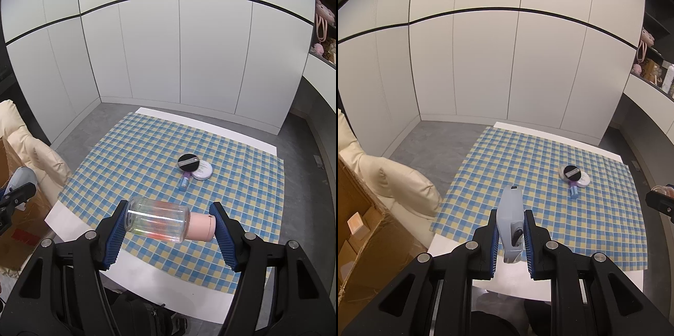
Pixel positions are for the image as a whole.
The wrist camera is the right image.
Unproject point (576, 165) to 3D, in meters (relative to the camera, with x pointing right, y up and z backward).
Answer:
(0.225, 0.008, -0.475)

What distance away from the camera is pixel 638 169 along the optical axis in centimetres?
120.6

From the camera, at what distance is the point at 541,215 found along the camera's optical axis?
1.154ft

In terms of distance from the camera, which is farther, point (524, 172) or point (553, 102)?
point (553, 102)

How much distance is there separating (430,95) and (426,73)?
0.21 metres

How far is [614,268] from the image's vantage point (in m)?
0.05

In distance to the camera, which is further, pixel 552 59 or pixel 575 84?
pixel 575 84

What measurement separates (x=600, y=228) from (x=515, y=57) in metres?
1.14

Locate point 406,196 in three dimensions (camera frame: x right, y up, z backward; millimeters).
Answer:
(-248, -68, -333)

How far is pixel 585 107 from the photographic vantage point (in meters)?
1.12

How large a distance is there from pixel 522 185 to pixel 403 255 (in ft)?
1.04

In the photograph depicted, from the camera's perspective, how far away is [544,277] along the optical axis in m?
0.06

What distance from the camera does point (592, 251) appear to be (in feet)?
0.95

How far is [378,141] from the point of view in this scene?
2.953 feet

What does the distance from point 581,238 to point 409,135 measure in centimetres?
149.5

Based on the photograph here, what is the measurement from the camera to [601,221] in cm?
34.2

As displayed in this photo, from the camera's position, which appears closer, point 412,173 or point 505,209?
point 505,209
